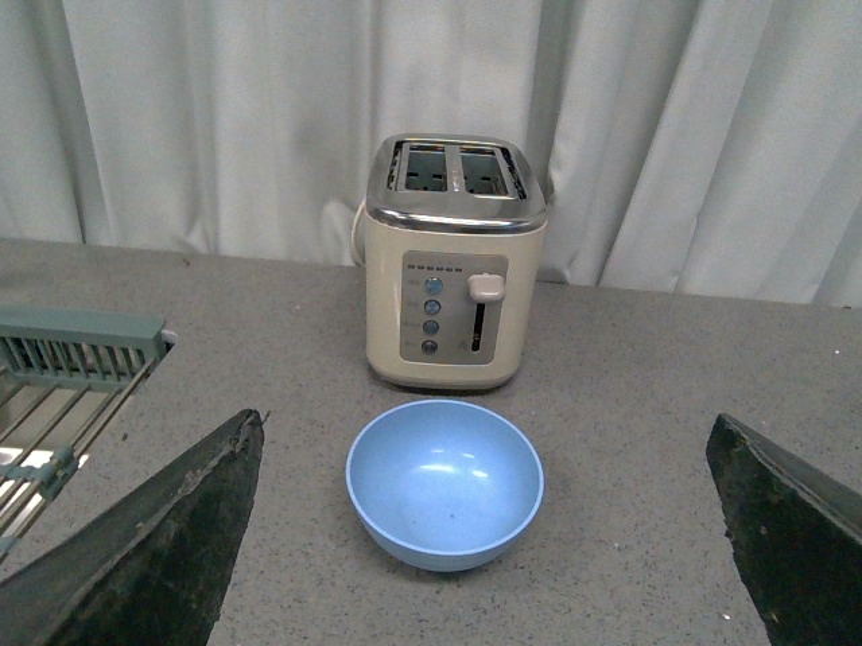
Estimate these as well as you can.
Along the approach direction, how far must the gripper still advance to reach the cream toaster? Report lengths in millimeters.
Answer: In the gripper's forward direction, the gap from the tips to the cream toaster measures 323mm.
